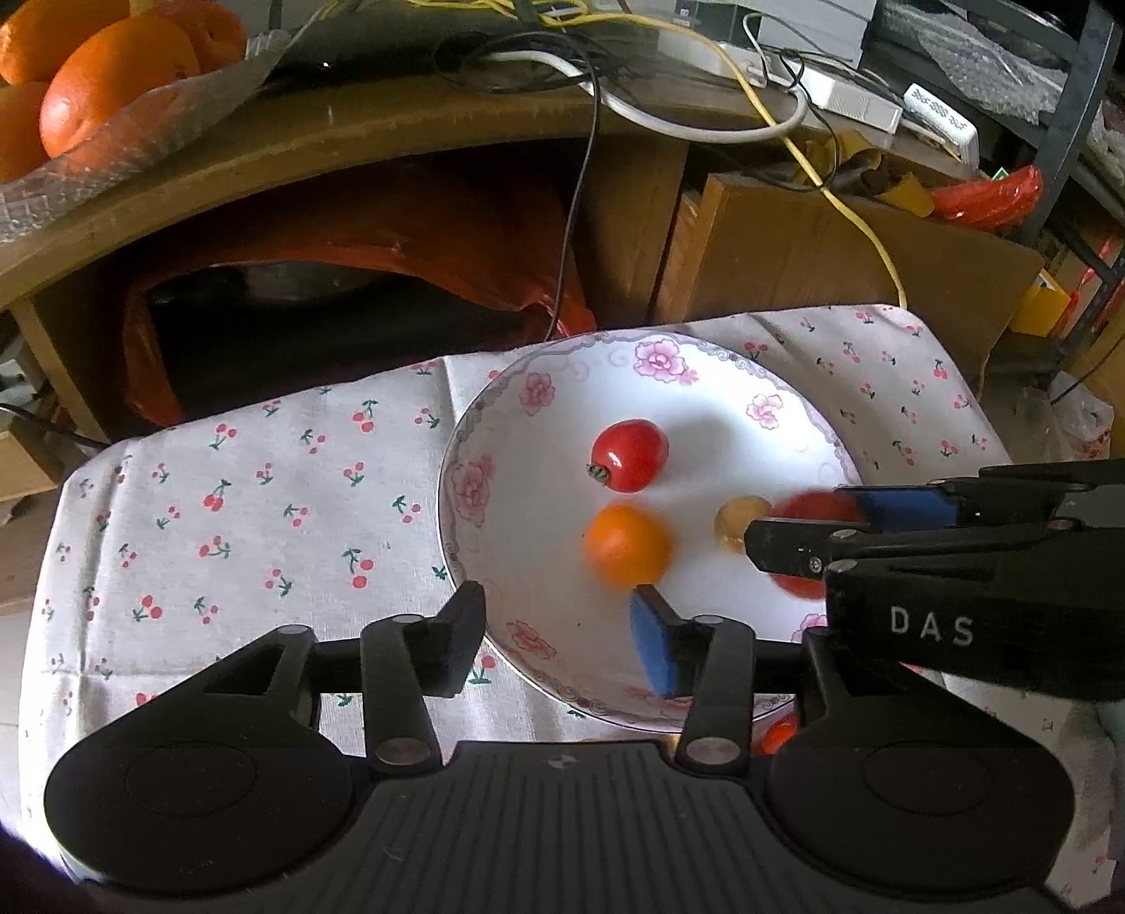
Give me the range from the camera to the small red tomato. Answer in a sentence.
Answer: I'd estimate 20.9 cm.
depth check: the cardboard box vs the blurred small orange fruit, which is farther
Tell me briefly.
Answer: Farther: the cardboard box
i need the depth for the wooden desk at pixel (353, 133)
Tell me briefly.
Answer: Around 18.1 cm.
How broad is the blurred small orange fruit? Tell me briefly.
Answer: Something like 3.6 cm.
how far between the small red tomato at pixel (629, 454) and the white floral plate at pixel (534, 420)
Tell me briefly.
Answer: Looks like 4.8 cm.
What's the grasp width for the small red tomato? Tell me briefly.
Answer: 3.0 cm wide.
